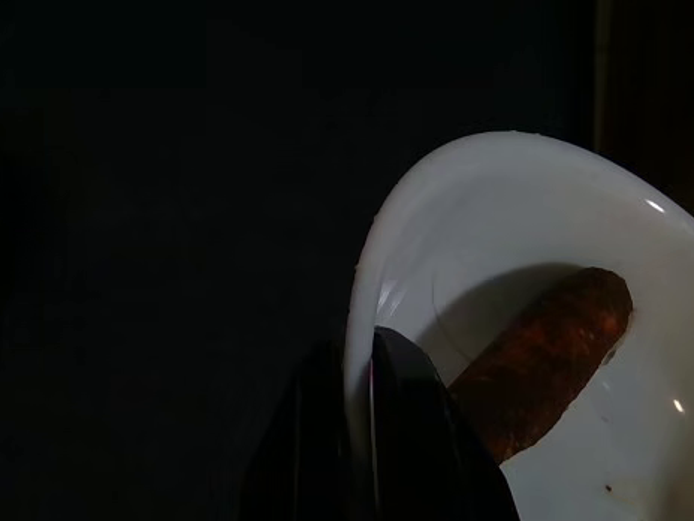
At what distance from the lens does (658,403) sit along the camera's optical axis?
174 mm

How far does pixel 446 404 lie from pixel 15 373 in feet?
1.815

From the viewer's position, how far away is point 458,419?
3.25 inches

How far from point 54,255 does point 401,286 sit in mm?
483

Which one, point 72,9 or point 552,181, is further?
point 72,9

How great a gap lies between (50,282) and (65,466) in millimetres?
179

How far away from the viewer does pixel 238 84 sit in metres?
0.589

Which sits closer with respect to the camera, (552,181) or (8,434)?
(552,181)

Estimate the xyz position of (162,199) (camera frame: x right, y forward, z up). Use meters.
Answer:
(-0.179, 0.571, 0.059)

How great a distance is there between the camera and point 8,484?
1.773 feet

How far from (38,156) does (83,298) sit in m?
0.136

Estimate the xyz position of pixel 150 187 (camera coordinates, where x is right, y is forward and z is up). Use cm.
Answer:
(-18.9, 56.5, 7.0)

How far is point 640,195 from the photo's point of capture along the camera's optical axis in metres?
0.161

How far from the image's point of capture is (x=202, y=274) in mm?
596

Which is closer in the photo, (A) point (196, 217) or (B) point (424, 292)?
(B) point (424, 292)

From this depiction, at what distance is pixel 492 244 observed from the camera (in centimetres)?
15.3

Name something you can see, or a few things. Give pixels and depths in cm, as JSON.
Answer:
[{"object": "white bowl", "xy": [661, 256], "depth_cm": 16.7}, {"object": "brown sausage", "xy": [543, 355], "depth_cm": 14.3}]

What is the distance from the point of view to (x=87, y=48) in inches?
20.69
